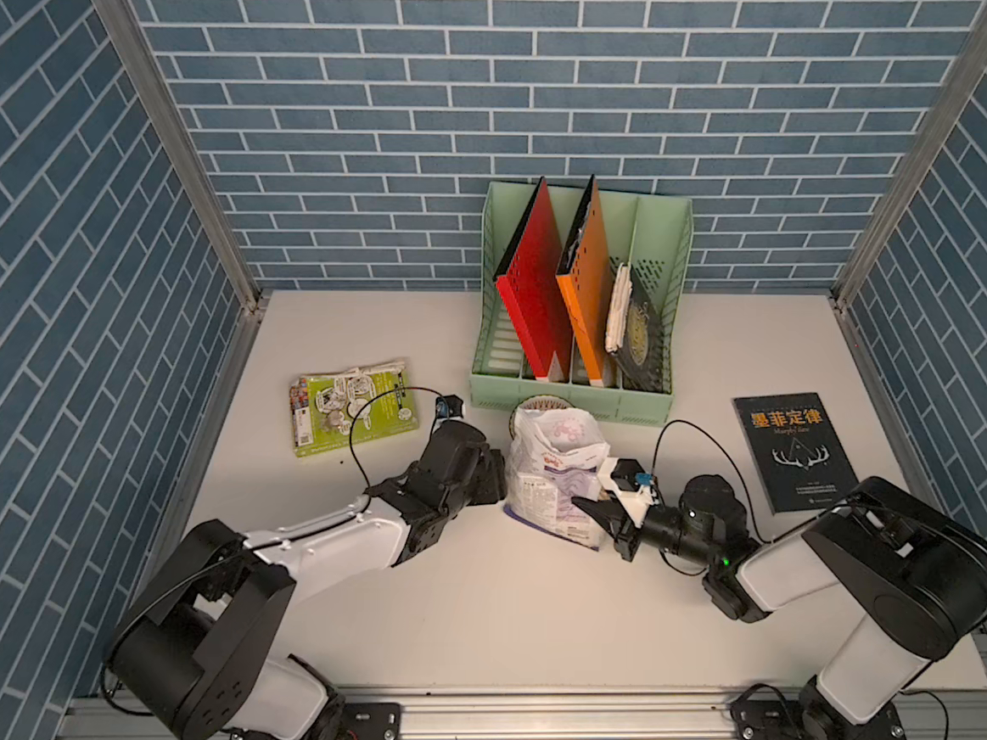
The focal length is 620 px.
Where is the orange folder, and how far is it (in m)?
(587, 297), 0.925 m
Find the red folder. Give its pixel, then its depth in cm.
(533, 294), 86.4 cm
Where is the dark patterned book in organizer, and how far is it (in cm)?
(642, 364), 99.5 cm
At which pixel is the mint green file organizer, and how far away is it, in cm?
(653, 231), 105.0 cm
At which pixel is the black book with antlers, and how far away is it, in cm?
(802, 466), 98.5 cm
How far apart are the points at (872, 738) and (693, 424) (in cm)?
42.2
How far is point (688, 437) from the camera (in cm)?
83.6
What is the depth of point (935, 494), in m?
1.02
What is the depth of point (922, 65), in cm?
92.5
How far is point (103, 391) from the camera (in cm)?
83.3
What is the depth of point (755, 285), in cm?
127.1
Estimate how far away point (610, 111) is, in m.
0.97
